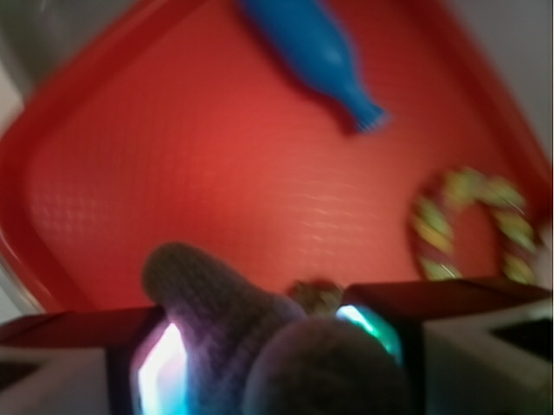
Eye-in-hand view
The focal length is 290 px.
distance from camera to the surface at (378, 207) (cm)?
~15.8 centimetres

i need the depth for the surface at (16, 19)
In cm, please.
~14.8 centimetres

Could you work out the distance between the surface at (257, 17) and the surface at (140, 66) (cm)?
~6.7 centimetres

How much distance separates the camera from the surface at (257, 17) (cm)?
~14.5 centimetres

